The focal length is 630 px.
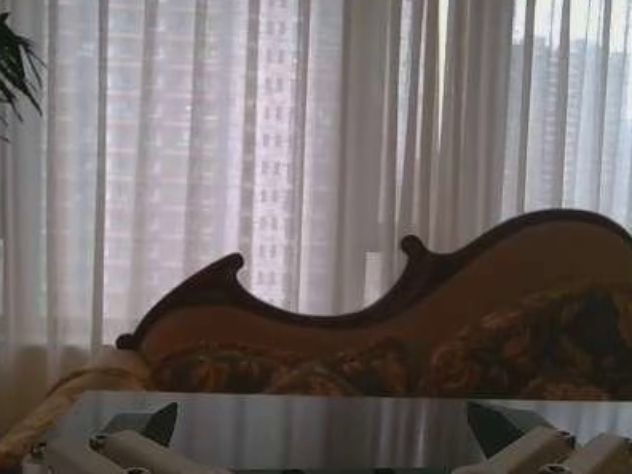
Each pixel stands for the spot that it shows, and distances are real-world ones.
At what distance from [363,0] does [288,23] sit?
31.4cm

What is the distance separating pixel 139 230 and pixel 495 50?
162.2 cm

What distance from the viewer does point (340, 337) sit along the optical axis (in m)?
1.884

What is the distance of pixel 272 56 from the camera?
8.228 ft

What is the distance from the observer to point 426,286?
1.992 meters

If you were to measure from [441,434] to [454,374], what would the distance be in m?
1.160

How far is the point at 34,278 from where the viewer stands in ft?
7.923

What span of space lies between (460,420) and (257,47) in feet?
6.957

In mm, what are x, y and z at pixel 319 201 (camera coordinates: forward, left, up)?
(2540, -13, 139)

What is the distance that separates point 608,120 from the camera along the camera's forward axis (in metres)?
2.713

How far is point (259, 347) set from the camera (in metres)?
1.833

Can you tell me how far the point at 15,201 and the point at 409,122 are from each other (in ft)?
5.216

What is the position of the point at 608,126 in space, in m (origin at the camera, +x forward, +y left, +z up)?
(2.713, -1.229, 0.461)

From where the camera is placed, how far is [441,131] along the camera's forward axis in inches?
102.99

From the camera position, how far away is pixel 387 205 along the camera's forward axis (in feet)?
8.445

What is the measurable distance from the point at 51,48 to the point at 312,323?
1.484 m

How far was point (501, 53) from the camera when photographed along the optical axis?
2.658 m

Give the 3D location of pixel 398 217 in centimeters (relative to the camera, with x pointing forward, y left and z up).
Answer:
(259.5, -33.2, 7.6)
